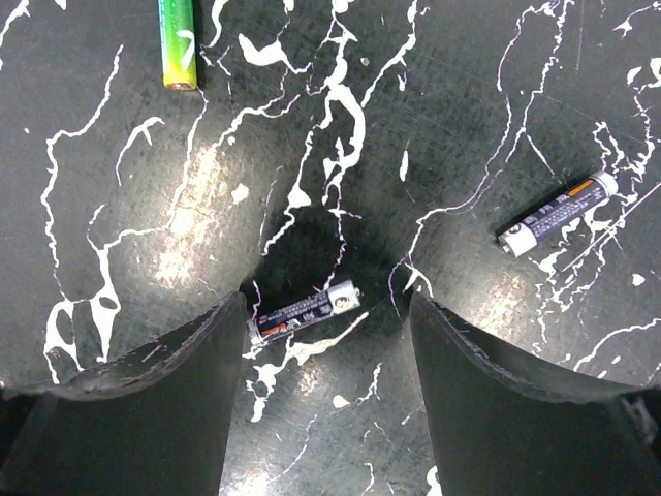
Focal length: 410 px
### Where along the depth axis is the point at (418, 405), counting from the camera?
[A] 0.235m
[B] 0.164m
B

### Estimate the camera's range to the point at (105, 344).
[A] 0.155m
[B] 0.247m
[C] 0.061m
[D] 0.097m
A

### How far away from the viewer does the point at (102, 342) sit?
[A] 0.155m
[B] 0.297m
[C] 1.095m
[D] 0.570m
A

### distance from the point at (365, 301) to the point at (102, 342)?
[A] 0.170m
[B] 0.102m
[C] 0.061m
B

### Can you estimate how far the point at (105, 344) is from the point at (197, 80)?
[A] 0.167m
[B] 0.105m
B

### Estimate depth: the point at (373, 314).
[A] 0.155m
[B] 0.082m
[C] 0.044m
[D] 0.023m
A

